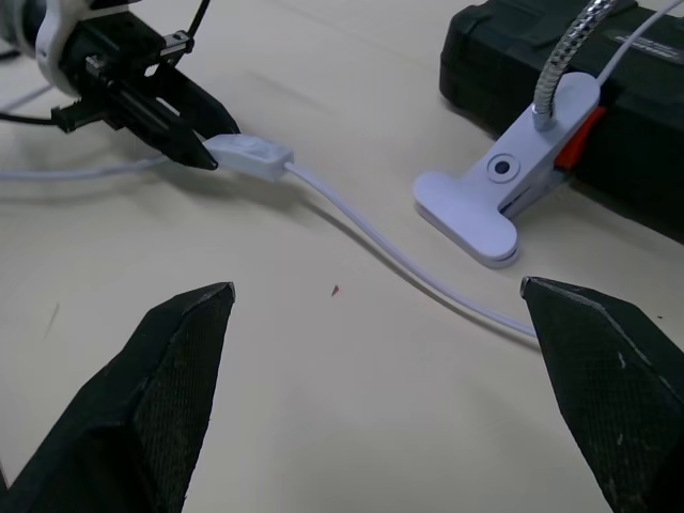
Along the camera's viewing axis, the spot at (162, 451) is 64mm out.
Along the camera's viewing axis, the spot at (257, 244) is 257mm out.
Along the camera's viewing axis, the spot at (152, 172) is 300mm out.
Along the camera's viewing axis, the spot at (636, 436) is 63mm out.
